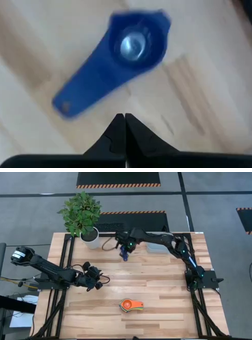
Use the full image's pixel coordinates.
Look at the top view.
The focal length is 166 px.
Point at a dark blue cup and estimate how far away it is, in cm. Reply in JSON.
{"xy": [115, 66], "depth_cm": 15.1}
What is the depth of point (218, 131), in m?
0.181
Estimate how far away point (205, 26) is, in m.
0.164
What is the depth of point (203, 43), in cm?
16.6
